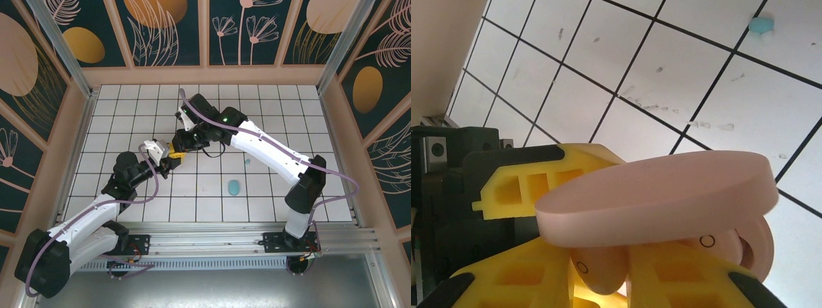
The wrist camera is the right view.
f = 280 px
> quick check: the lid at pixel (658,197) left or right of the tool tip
I'd say right.
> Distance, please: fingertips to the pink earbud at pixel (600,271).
Around 1.0 cm to the pink earbud at pixel (600,271).
